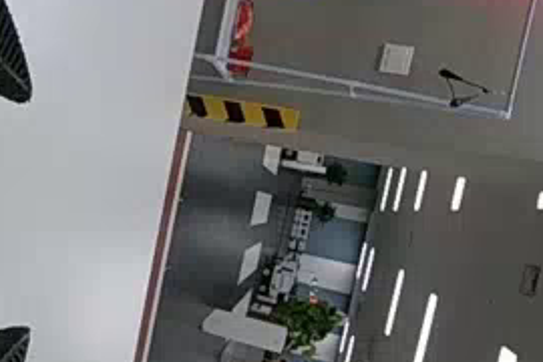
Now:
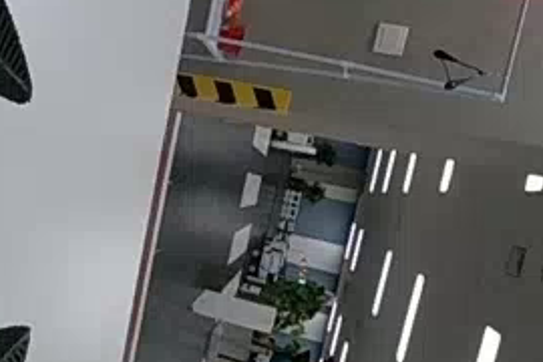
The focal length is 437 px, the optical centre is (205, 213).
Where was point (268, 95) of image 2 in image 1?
[276, 114]
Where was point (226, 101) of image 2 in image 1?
[235, 120]
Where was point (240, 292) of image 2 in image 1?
[250, 312]
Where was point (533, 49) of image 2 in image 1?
[539, 67]
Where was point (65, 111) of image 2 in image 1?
[83, 125]
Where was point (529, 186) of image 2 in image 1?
[541, 204]
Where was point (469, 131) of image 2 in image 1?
[476, 148]
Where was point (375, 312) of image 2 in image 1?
[387, 333]
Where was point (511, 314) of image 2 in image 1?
[528, 334]
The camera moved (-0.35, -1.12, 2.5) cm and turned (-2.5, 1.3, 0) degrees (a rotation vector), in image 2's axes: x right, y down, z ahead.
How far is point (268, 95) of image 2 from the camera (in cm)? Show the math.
Same point in image 1: (276, 114)
Lens distortion: small
Corrected for the turn = (276, 114) rotated by (2.5, -1.3, 0) degrees = (267, 94)
Disparity in x = 267 - 268 = -1 px, too small to triangulate
Estimated depth ≈ 196.6 cm
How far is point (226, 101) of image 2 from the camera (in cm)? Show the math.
Same point in image 1: (235, 120)
Lens distortion: small
Corrected for the turn = (235, 120) rotated by (2.5, -1.3, 0) degrees = (225, 100)
Disparity in x = 225 - 226 = -1 px, too small to triangulate
Estimated depth ≈ 204.8 cm
